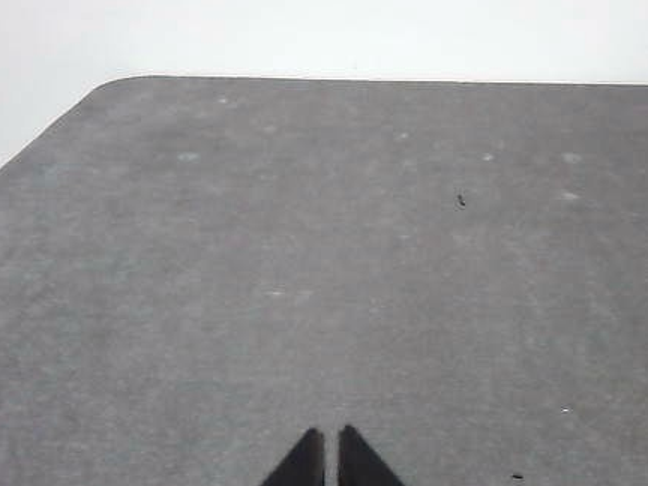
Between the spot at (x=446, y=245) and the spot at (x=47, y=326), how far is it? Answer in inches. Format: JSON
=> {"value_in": 9.1}
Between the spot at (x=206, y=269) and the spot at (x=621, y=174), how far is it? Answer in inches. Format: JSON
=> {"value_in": 12.4}
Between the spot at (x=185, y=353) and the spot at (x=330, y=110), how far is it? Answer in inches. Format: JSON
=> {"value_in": 14.1}
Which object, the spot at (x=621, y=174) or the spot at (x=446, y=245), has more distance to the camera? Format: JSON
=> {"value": "spot at (x=621, y=174)"}
